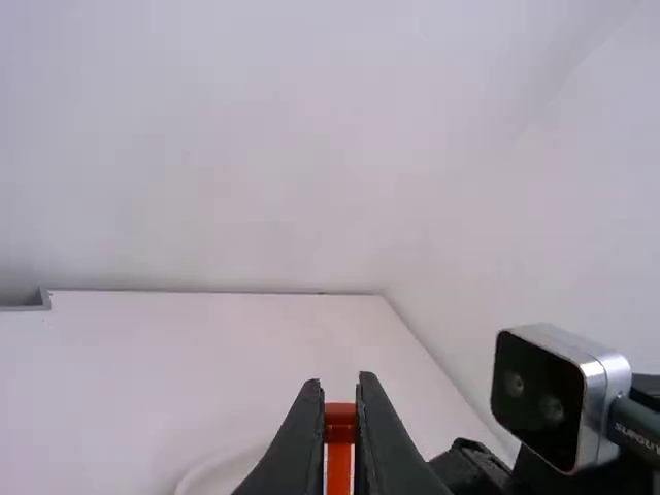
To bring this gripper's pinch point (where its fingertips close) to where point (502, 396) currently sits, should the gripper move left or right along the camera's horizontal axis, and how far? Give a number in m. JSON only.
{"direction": "right", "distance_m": 0.067}

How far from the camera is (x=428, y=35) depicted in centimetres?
55.7

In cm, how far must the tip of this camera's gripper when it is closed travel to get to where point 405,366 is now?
81.2

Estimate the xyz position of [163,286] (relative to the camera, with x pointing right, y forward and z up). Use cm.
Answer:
(-26.1, 59.7, -5.2)

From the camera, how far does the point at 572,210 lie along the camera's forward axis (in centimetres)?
83.8

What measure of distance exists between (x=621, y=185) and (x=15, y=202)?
970 millimetres

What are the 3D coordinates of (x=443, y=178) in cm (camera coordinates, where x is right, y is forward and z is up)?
(22.6, 86.5, 15.6)

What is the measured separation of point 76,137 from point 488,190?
2.715 feet

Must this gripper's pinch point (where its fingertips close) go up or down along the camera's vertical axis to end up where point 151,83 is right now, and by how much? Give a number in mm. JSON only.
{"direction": "up", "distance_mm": 200}

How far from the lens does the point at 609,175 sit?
0.80m

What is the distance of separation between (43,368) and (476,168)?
861mm

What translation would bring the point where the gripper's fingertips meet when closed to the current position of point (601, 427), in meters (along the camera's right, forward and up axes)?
(0.087, 0.037, -0.024)

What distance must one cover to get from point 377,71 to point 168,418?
0.51 meters

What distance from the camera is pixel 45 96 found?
351mm

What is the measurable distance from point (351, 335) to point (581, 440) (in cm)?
70.0

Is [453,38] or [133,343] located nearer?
[133,343]

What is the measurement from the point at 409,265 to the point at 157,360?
0.70m

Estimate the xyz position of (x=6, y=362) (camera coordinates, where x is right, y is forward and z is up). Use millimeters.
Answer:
(-316, 380, -106)

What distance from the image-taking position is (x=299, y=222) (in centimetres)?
68.0

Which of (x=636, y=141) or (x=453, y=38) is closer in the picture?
(x=453, y=38)

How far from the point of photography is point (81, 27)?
33.3cm

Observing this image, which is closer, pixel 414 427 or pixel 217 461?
pixel 217 461

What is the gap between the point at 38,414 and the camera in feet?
1.19

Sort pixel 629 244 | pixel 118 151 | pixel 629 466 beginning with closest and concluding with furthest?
pixel 629 466 < pixel 118 151 < pixel 629 244

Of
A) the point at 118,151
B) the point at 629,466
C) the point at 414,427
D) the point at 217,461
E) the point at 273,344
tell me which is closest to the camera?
the point at 629,466

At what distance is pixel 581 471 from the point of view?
0.448 feet

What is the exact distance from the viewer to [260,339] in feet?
2.08
